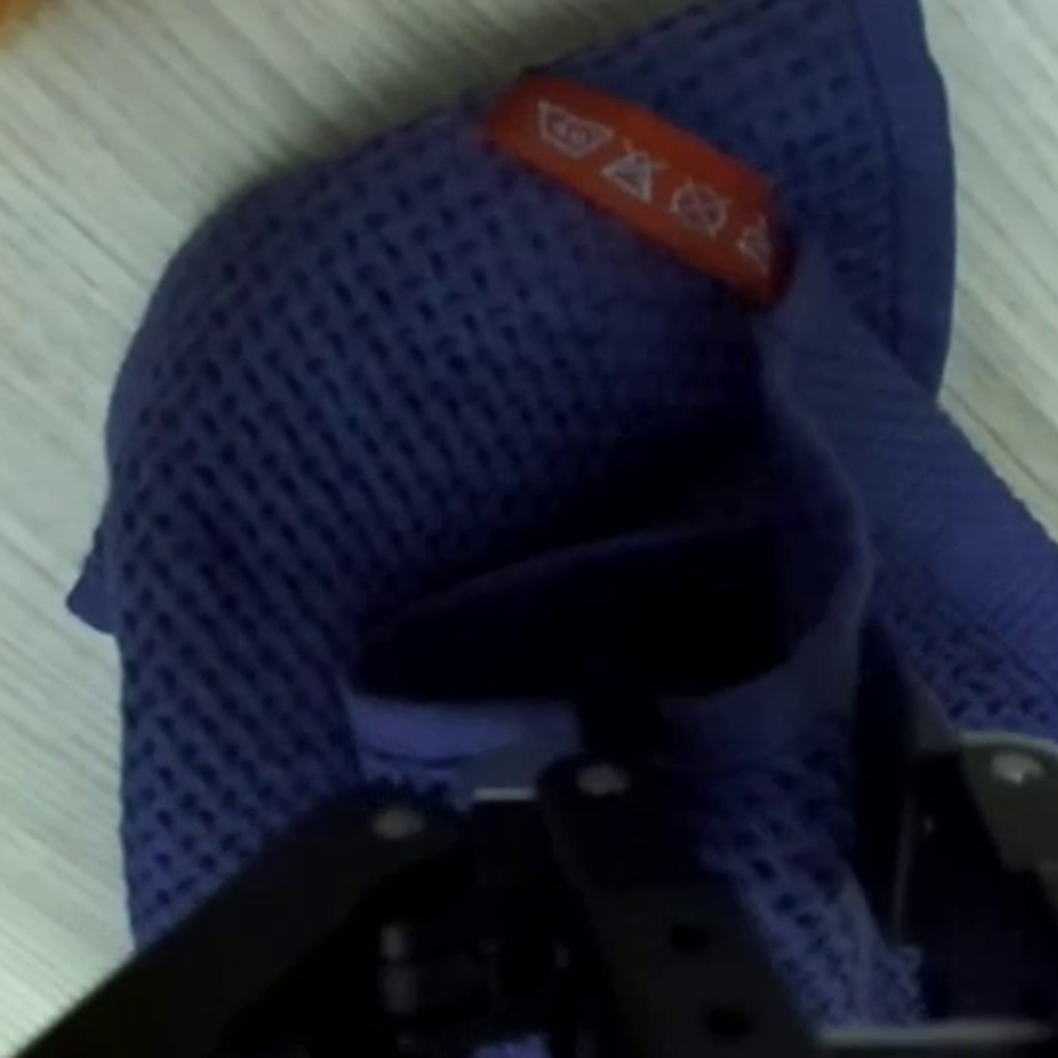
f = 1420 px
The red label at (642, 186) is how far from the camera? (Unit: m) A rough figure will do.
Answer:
0.16 m
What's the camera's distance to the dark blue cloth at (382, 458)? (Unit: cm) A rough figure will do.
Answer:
18 cm
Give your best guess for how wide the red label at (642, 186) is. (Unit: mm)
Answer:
12 mm
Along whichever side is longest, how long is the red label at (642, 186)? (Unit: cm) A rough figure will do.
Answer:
4 cm
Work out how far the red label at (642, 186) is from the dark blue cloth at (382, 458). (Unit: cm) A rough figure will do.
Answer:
5 cm
